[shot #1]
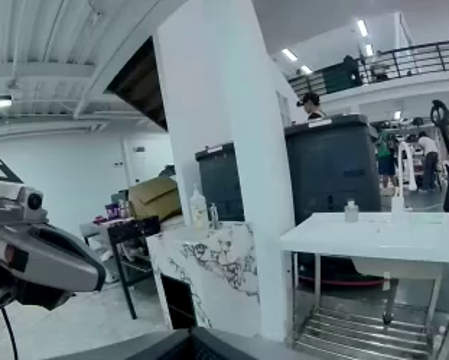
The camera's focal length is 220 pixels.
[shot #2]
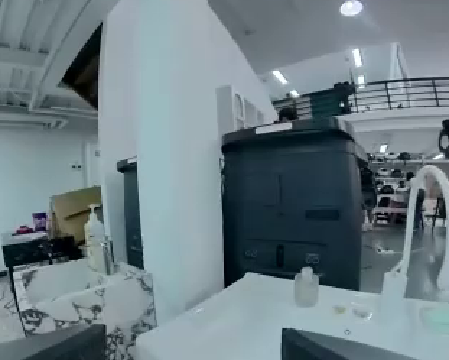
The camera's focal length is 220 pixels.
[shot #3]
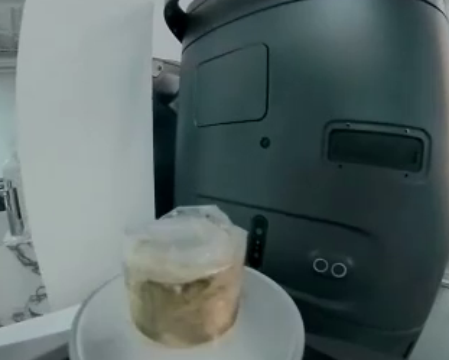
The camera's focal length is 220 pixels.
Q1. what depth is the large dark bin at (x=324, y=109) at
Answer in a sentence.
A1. I'd estimate 0.28 metres.

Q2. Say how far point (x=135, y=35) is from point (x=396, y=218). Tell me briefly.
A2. Looks like 0.52 metres.

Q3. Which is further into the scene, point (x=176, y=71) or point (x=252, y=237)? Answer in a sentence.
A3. Point (x=176, y=71) is the more distant one.

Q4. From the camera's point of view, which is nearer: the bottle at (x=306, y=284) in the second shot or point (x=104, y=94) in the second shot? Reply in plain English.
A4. The bottle at (x=306, y=284) in the second shot, by the look of it.

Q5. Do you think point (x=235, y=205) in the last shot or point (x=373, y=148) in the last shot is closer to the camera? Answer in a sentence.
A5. Point (x=373, y=148) in the last shot is closer to the camera.

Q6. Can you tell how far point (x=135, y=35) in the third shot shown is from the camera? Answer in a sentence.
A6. I'd estimate 0.38 metres.

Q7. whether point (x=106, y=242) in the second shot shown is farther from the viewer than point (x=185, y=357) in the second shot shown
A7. yes

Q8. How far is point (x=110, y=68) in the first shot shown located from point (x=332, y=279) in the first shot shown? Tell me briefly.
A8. Looks like 3.13 metres.

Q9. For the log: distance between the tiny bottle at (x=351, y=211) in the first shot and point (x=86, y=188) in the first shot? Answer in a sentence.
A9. I get 4.37 metres.

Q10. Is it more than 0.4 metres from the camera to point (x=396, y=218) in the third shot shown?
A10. no

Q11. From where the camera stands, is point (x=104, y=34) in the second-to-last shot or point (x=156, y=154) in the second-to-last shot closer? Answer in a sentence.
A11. The nearer one is point (x=156, y=154) in the second-to-last shot.

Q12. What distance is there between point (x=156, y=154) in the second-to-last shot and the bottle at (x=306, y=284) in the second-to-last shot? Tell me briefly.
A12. Around 0.62 metres.

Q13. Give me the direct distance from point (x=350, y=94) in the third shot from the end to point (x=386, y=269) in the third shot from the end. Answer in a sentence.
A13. It's about 5.99 metres.

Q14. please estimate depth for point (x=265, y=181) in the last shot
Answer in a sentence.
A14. It's roughly 0.34 metres from the lens.

